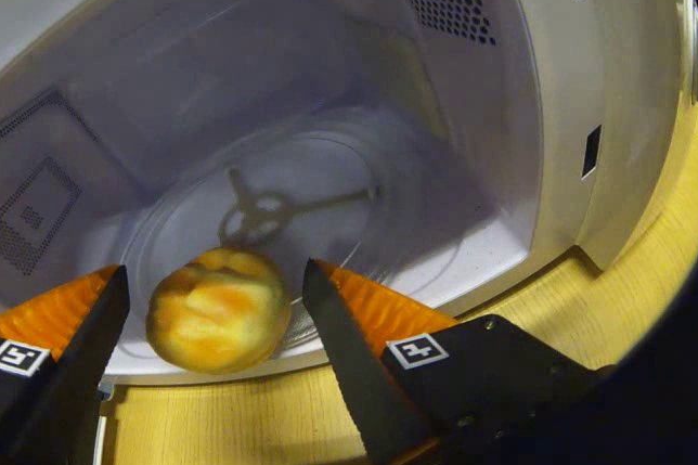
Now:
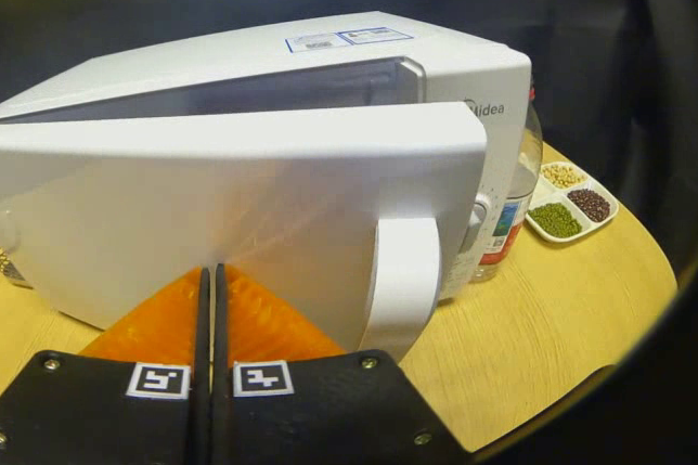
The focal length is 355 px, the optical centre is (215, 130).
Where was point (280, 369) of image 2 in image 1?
on the gripper
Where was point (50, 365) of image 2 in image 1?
on the gripper
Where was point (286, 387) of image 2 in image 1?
on the gripper
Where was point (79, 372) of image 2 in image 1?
on the gripper
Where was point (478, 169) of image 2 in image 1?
moved
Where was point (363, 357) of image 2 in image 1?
on the gripper
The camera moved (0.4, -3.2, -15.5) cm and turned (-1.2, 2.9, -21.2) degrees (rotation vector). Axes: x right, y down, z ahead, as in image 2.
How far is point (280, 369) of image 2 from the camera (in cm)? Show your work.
Match in image 1: it moves with the camera, so can't triangulate
Depth by eye ≈ 6.5 cm
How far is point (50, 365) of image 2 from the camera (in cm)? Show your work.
Match in image 1: it moves with the camera, so can't triangulate
Depth by eye ≈ 6.2 cm
